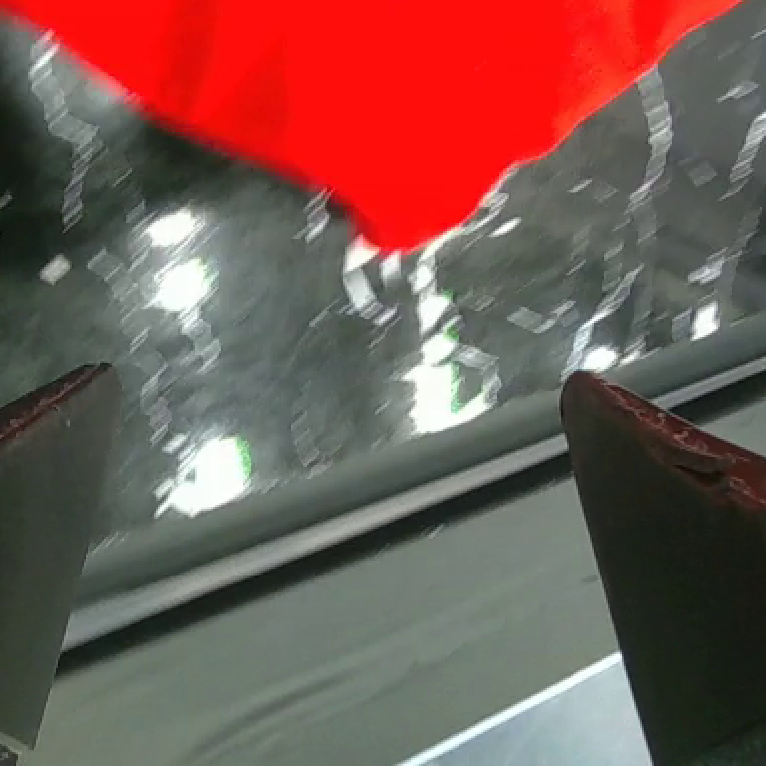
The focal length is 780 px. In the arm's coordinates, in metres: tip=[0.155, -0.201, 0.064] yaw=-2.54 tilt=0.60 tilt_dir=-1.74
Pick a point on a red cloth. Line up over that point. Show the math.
Red cloth: pixel (380, 2)
Where the gripper would land: (247, 285)
Gap right in the picture ≈ 0.029 m
Gap up in the picture ≈ 0.066 m
Picture right, in the arm's axes = (cos(yaw), sin(yaw)) = (cos(-2.54), sin(-2.54)) = (-0.824, -0.566)
Picture up, in the arm's axes = (-sin(yaw), cos(yaw)) = (0.566, -0.824)
Move = gap right × picture right + gap up × picture up = 0.029 × (-0.824, -0.566) + 0.066 × (0.566, -0.824) = (0.013, -0.071) m
Target = tip + move = (0.155, -0.201) + (0.013, -0.071) = (0.168, -0.272) m
Length of the move = √(0.013² + (-0.071)²) = 0.072 m
Lined up before moving (within 0.02 m)? 0.072 ≥ 0.02, so no
